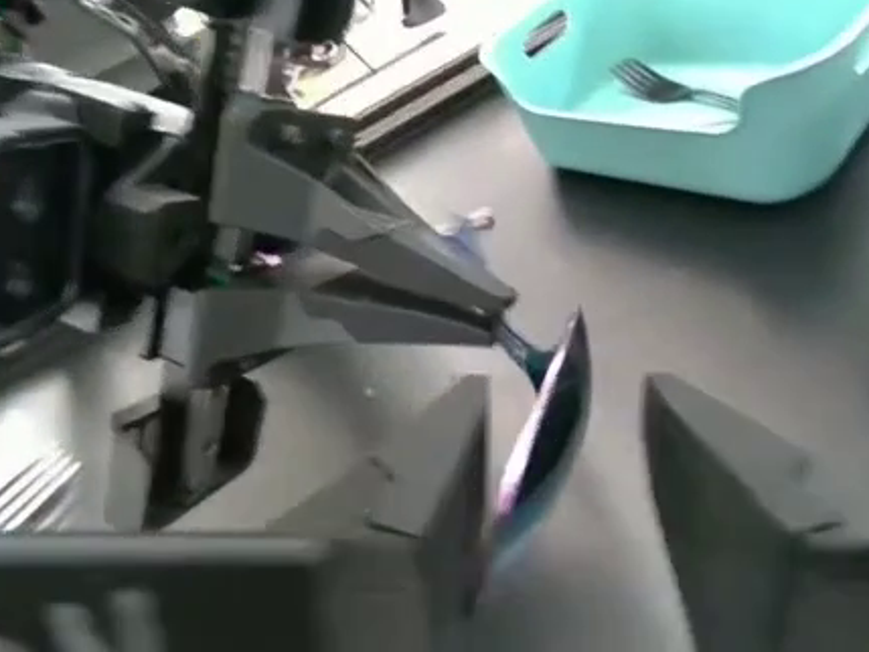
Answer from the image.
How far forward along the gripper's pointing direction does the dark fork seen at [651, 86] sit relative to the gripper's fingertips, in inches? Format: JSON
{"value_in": 14.2}

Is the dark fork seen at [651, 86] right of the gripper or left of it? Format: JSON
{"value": "right"}

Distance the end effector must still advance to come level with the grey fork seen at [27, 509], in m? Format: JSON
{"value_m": 0.186}

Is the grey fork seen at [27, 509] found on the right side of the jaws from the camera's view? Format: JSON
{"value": false}

